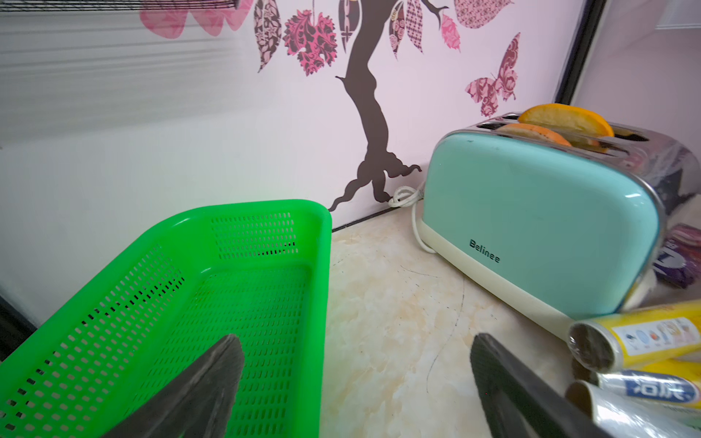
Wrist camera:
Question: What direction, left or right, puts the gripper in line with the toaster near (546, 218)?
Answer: right

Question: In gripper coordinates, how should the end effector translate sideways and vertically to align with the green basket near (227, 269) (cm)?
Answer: left 20.5 centimeters, down 17.3 centimeters

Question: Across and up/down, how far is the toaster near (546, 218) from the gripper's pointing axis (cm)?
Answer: right 20.1 centimeters, down 3.4 centimeters

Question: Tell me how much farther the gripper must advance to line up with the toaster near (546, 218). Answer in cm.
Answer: 16.2 centimeters

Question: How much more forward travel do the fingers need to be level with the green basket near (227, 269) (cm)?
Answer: 25.3 centimeters

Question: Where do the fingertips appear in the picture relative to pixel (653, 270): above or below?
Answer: below

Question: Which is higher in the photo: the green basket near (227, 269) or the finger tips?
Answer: the green basket near (227, 269)

